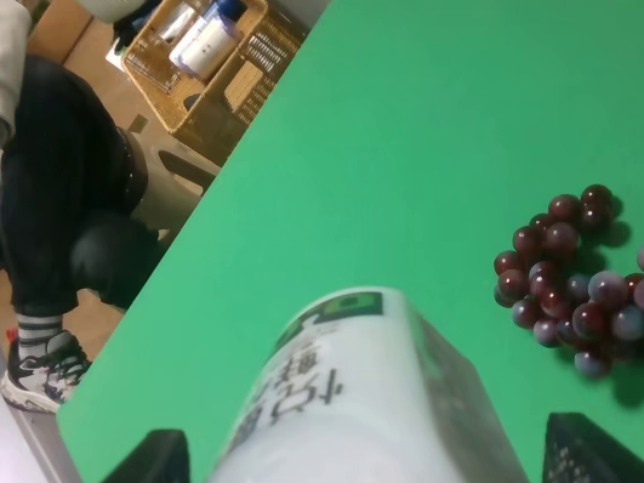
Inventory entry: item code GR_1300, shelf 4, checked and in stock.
Say how far the seated person seen at 43,188 is from the bottle seen at 346,456.
The actual distance between the seated person seen at 43,188 and the bottle seen at 346,456 is close to 124.7 centimeters.
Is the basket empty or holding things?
The basket is holding things.
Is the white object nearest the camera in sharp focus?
No, the white object nearest the camera is blurry.
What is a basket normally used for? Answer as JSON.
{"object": "basket", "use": "holding and carrying items"}
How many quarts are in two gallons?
Eight quarts
The seated person seen at 43,188 closer than the bottle seen at 346,456? Answer yes or no.
no
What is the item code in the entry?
The item code is GR_1300.
